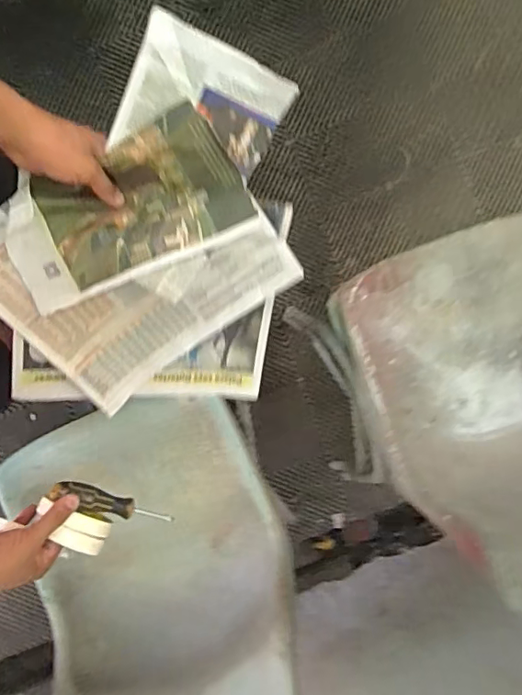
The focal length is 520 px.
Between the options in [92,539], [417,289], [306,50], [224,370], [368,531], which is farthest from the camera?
[368,531]

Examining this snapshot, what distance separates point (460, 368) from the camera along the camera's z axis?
0.922 m

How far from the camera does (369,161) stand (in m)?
1.385

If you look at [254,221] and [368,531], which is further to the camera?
[368,531]

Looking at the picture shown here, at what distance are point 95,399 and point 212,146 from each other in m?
0.346

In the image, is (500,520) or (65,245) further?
(500,520)

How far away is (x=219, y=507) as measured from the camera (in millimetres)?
1033

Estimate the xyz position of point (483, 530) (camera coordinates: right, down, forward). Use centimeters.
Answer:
(30.4, 24.8, 73.4)

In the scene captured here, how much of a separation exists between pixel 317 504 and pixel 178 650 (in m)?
0.627

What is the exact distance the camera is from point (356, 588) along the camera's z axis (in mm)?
1377

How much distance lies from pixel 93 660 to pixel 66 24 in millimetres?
1510

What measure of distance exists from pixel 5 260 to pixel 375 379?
1.932 feet

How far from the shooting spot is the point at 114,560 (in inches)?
42.70

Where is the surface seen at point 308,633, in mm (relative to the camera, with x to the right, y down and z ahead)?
(109, 671, 1266)

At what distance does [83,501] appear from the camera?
62.2cm

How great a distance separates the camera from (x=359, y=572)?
1.432m

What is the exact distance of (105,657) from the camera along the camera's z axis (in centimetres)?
93.3

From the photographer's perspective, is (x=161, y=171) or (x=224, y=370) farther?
(x=224, y=370)

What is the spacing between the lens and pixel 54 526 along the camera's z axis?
59.5cm

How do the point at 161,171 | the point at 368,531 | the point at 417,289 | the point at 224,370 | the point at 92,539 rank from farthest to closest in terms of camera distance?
the point at 368,531 > the point at 417,289 > the point at 224,370 > the point at 92,539 > the point at 161,171

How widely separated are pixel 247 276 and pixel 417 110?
101.3 cm

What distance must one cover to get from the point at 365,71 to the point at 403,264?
0.774 m

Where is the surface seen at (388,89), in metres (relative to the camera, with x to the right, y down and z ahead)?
(0.340, -0.697, 1.376)
